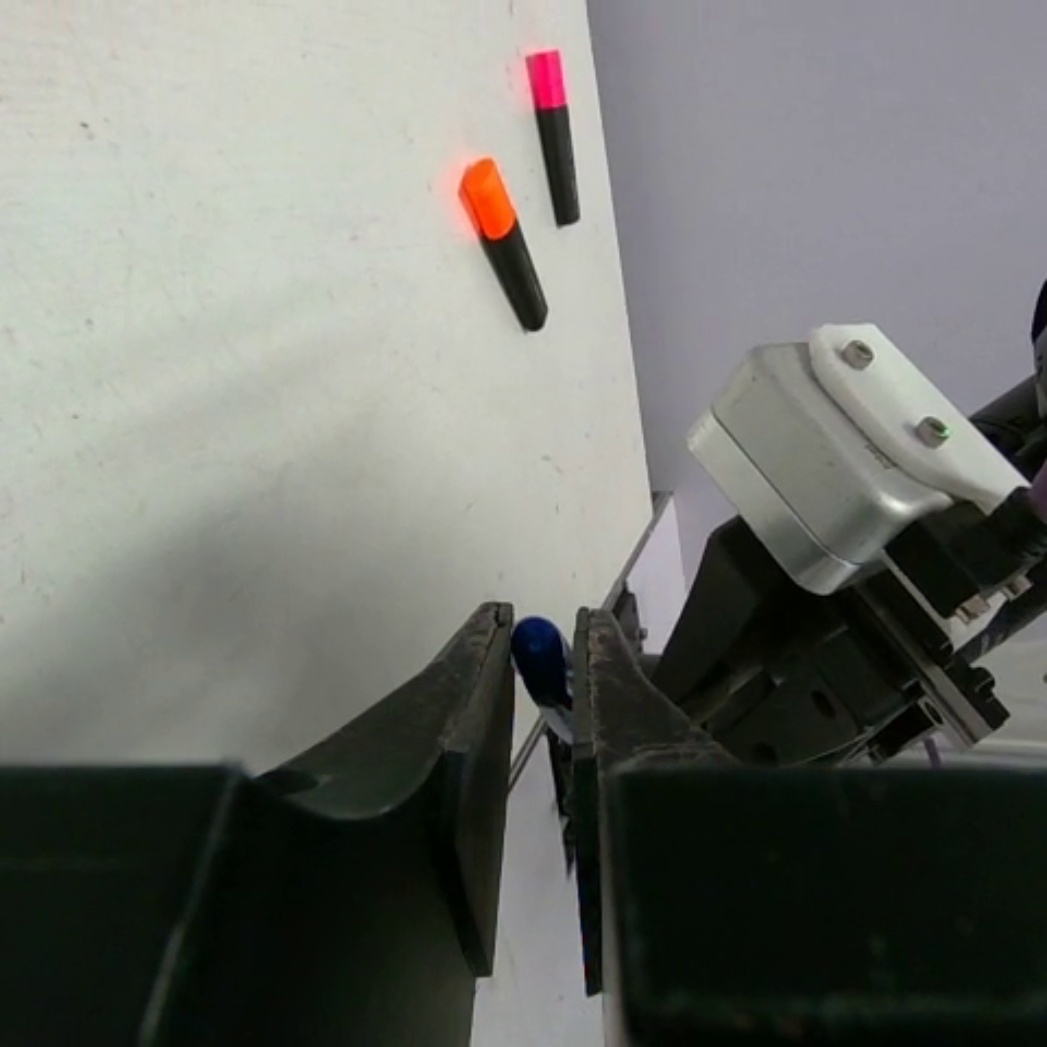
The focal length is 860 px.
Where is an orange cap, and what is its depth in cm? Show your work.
Position in the image: (485, 190)
Opposite edges: (472, 164), (501, 237)
Size in the image = √((501 - 472)² + (237 - 164)²) = 79 px
True size ≈ 3.9 cm
Distance = focal length × true size / size in the image = 860 × 3.9 / 79 = 42.5 cm
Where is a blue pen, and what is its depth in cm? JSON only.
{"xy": [537, 642], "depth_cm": 13.6}
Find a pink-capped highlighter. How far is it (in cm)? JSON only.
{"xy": [546, 75], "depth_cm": 53.5}
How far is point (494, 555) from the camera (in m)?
0.479
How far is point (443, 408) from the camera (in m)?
0.427
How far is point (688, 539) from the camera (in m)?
0.895
